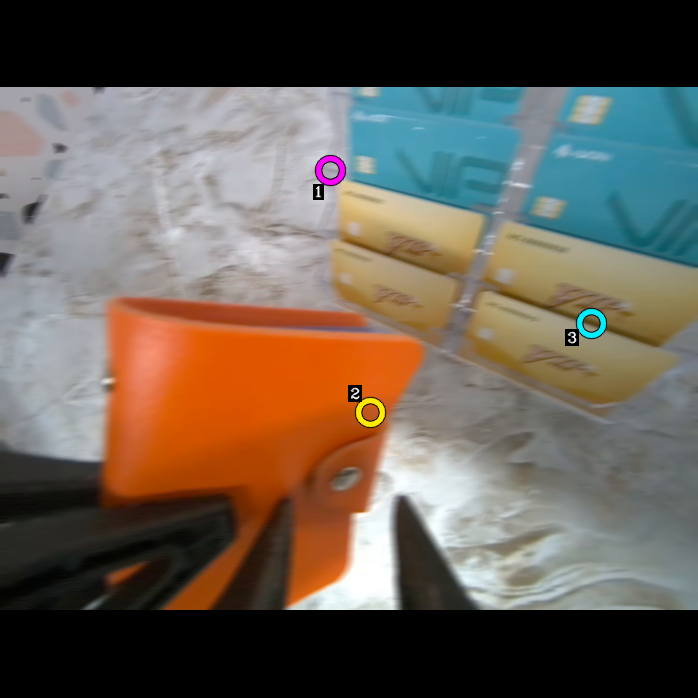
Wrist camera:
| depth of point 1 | 10.2 inches |
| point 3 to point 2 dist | 5.4 inches |
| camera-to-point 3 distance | 5.9 inches |
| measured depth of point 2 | 3.4 inches |
